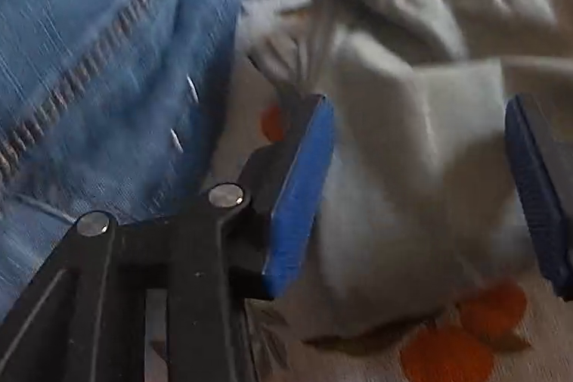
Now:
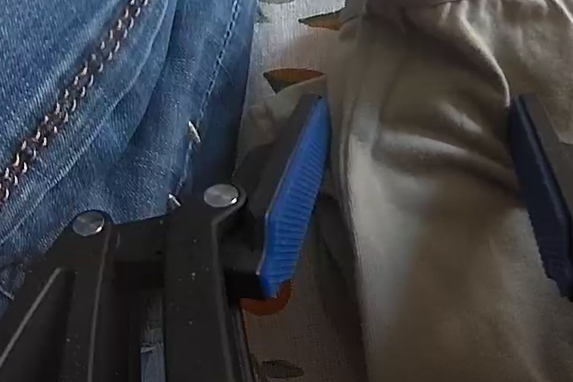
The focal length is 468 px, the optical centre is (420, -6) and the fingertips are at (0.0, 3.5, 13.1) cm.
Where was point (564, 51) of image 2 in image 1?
[492, 23]
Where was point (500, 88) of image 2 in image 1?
[444, 58]
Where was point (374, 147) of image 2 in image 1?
[342, 115]
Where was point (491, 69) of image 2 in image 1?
[434, 41]
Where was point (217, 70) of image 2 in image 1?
[210, 43]
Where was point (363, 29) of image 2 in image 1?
[322, 11]
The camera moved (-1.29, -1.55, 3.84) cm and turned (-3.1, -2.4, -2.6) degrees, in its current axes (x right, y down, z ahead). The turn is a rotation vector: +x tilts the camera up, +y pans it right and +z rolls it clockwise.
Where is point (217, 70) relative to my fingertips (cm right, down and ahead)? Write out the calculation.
In image 1: (210, 43)
Lens distortion: large, but it has little effect on this depth
With the camera's turn undone = (210, 43) rotated by (3.1, 2.4, 2.6) degrees = (232, 8)
Disparity in y = 8 - 70 = -62 px
Pixels from centre = 8 - (-6) = 14 px
Depth = (focal length × move down - pixels from centre × move ahead) / disparity = (468 × (-1.55) - 14 × 3.84) / (-62) = (-725.4 - 53.76) / (-62) = -779.16 / (-62) = 12.6 cm
Right of the camera ≈ -5.9 cm
Down from the camera ≈ 2.2 cm
Offset = (right, down, depth) - fingertips = (-5.9, 2.2, 12.6) - (0.0, 3.5, 13.1) = (-5.9, -1.3, -0.5) cm
Would the fingertips close on that exact spot? no
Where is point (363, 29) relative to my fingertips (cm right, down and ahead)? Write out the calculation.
In image 1: (322, 11)
Lens distortion: small
With the camera's turn undone = (322, 11) rotated by (3.1, 2.4, 2.6) degrees = (342, -18)
Disparity in y = -18 - 29 = -47 px
Pixels from centre = -18 - (-6) = -12 px
Depth = (focal length × move down - pixels from centre × move ahead) / disparity = (468 × (-1.55) - (-12) × 3.84) / (-47) = (-725.4 - (-46.08)) / (-47) = -679.32 / (-47) = 14.5 cm
Right of the camera = (x - centre x) × depth / focal length = (363 - 420) × 14.5 / 468 = -1.8 cm
Down from the camera = (y - centre y) × depth / focal length = (29 - (-6)) × 14.5 / 468 = 1.1 cm
Offset = (right, down, depth) - fingertips = (-1.8, 1.1, 14.5) - (0.0, 3.5, 13.1) = (-1.8, -2.4, 1.4) cm
Would the fingertips close on that exact spot? no
